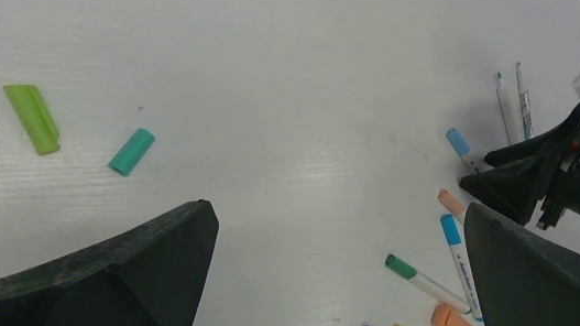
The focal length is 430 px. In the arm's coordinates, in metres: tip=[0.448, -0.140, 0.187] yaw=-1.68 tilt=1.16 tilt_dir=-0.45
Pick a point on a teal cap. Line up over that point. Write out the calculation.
Teal cap: pixel (124, 160)
Going straight down, the gripper lands at: (188, 220)
Gap right in the image ≈ -0.043 m
Gap up in the image ≈ 0.035 m
Image right, in the arm's axes = (cos(yaw), sin(yaw)) = (cos(-1.68), sin(-1.68)) = (-0.109, -0.994)
Image up, in the arm's axes = (-sin(yaw), cos(yaw)) = (0.994, -0.109)
Move = gap right * image right + gap up * image up = -0.043 * (-0.109, -0.994) + 0.035 * (0.994, -0.109) = (0.039, 0.039) m
Target = tip + move = (0.448, -0.140) + (0.039, 0.039) = (0.487, -0.101) m
Distance to move = sqrt(0.039^2 + 0.039^2) = 0.055 m
Lined up before moving (within 0.02 m)? 0.055 >= 0.02, so no
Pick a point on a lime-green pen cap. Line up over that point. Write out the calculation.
Lime-green pen cap: pixel (24, 98)
Going straight down, the gripper lands at: (188, 220)
Gap right in the image ≈ -0.097 m
Gap up in the image ≈ 0.064 m
Image right, in the arm's axes = (cos(yaw), sin(yaw)) = (cos(-1.68), sin(-1.68)) = (-0.109, -0.994)
Image up, in the arm's axes = (-sin(yaw), cos(yaw)) = (0.994, -0.109)
Move = gap right * image right + gap up * image up = -0.097 * (-0.109, -0.994) + 0.064 * (0.994, -0.109) = (0.074, 0.089) m
Target = tip + move = (0.448, -0.140) + (0.074, 0.089) = (0.522, -0.051) m
Distance to move = sqrt(0.074^2 + 0.089^2) = 0.116 m
Lined up before moving (within 0.02 m)? 0.116 >= 0.02, so no
